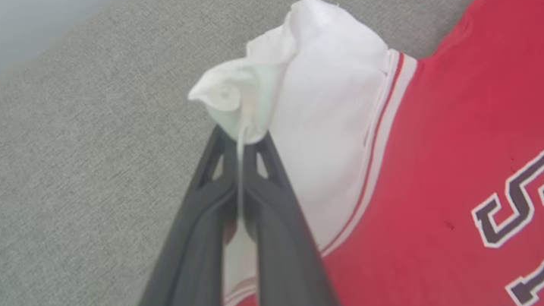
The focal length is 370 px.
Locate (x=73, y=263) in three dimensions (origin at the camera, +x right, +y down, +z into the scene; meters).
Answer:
(-0.116, 0.065, 0.219)

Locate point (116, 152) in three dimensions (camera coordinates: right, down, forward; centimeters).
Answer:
(-10.3, 0.0, 24.3)

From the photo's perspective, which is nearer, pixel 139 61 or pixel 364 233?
pixel 364 233

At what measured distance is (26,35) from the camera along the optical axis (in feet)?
1.292

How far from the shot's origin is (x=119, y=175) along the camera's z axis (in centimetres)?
23.7

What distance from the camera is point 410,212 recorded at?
224mm

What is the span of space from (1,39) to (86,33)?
167 millimetres

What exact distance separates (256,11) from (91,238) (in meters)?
0.196

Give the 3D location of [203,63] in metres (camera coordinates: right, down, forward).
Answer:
(-0.050, -0.066, 0.265)

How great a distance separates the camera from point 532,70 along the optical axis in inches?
9.68

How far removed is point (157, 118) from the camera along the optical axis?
250 mm

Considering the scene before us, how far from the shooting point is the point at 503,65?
0.809 feet

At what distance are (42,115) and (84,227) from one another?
0.097m

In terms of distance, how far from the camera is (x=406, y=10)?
10.67 inches

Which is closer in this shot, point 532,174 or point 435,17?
point 532,174

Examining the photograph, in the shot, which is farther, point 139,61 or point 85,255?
point 139,61

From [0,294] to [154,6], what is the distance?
0.759ft

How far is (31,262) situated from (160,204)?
0.084 meters

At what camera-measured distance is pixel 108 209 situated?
0.751 ft

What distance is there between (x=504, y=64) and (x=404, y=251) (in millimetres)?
144

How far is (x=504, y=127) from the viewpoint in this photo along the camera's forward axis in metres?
0.235
